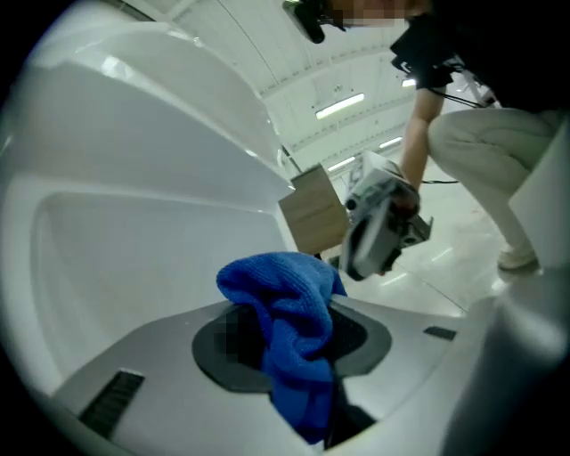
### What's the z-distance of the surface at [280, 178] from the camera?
16.7 centimeters

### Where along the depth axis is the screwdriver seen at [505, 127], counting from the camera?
not in frame

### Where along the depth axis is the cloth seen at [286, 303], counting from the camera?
7.2 centimeters

